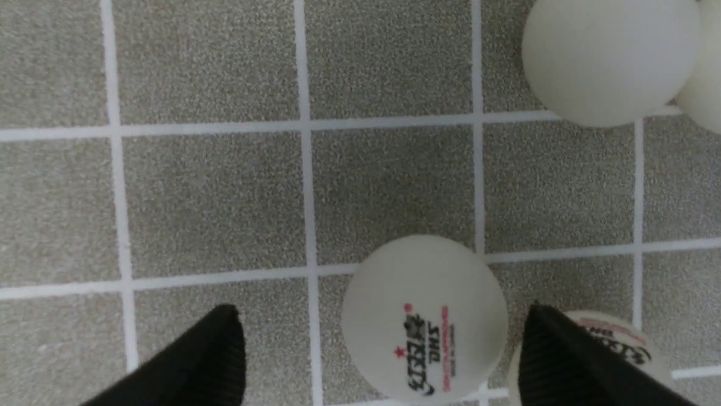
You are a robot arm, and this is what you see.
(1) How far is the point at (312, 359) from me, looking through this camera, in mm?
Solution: 151 millimeters, roughly.
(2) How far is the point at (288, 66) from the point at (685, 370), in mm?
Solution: ~147 millimeters
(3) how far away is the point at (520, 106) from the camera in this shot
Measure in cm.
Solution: The camera is 15.2 centimeters from the point at (520, 106).
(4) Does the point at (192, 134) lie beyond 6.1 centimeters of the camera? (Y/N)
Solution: Y
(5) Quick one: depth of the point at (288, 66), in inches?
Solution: Approximately 5.7 inches.
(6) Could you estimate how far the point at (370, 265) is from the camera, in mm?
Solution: That's 147 millimeters.
